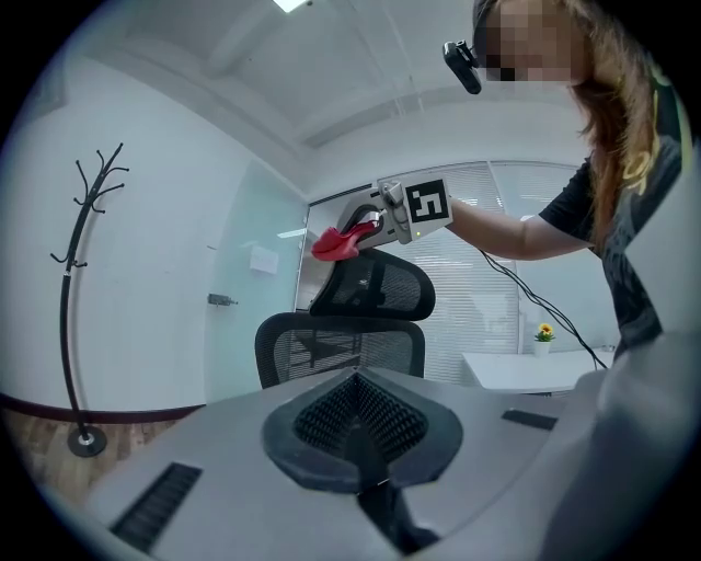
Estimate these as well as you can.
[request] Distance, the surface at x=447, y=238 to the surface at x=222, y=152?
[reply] My estimate is 205.9 centimeters.
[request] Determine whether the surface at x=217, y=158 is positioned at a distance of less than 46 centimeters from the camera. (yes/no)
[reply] No
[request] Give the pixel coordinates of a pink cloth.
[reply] x=332, y=243
